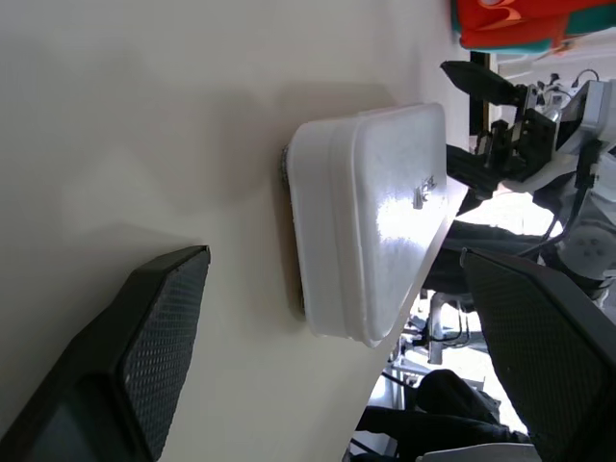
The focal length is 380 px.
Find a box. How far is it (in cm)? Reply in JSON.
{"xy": [371, 220], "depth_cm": 11.8}
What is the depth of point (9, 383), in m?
0.068
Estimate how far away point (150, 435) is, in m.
0.064
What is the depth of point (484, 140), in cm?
30.3
